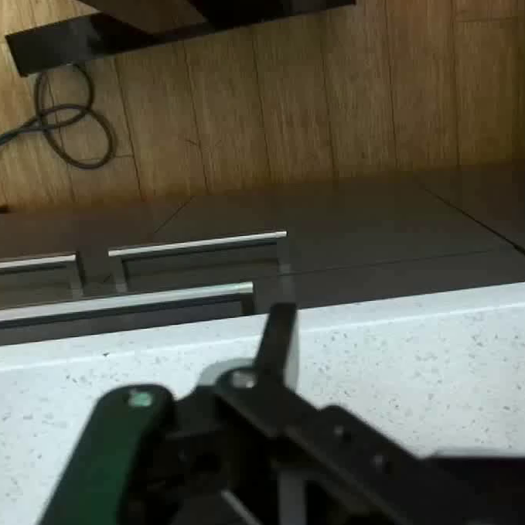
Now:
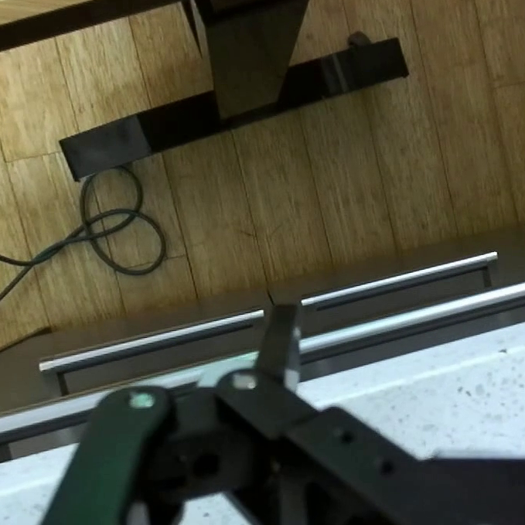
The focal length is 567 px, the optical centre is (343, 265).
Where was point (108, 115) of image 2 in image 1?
[64, 10]
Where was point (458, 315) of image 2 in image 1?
[144, 306]
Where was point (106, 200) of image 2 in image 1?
[59, 94]
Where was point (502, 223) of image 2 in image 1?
[443, 164]
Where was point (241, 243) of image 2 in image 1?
[185, 151]
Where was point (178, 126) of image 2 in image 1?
[120, 33]
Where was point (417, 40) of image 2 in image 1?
out of view
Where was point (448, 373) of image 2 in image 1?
[58, 363]
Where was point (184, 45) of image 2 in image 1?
out of view
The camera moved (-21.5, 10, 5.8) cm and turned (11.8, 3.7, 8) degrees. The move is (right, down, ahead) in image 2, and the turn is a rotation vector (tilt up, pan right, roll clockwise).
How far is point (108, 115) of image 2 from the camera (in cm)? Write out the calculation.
Same point in image 1: (64, 10)
Lens distortion: small
Without the rotation = (64, 10) rotated by (-11.8, -3.7, -8) degrees = (12, 175)
Disparity in x = 12 - 108 = -96 px
Pixels from centre = 12 - 343 = -331 px
Depth = (focal length × move right - pixels from centre × move ahead) / disparity = (567 × (-21.5) - (-331) × 5.8) / (-96) = (-12190.5 - (-1919.8)) / (-96) = -10270.7 / (-96) = 107.0 cm
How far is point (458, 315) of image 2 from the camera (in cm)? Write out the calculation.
Same point in image 1: (144, 306)
Lens distortion: small
Without the rotation = (144, 306) rotated by (-11.8, -3.7, -8) degrees = (109, 462)
Disparity in x = 109 - 458 = -349 px
Pixels from centre = 109 - 343 = -234 px
Depth = (focal length × move right - pixels from centre × move ahead) / disparity = (567 × (-21.5) - (-234) × 5.8) / (-349) = (-12190.5 - (-1357.2)) / (-349) = -10833.3 / (-349) = 31.0 cm
